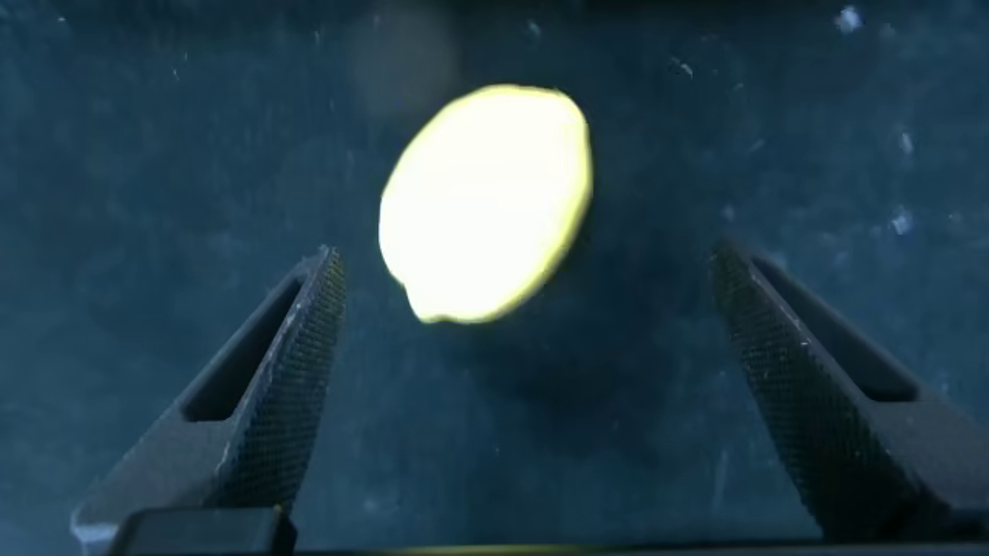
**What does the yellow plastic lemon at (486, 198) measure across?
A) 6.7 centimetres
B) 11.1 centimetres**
A) 6.7 centimetres

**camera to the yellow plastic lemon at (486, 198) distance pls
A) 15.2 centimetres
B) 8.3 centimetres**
A) 15.2 centimetres

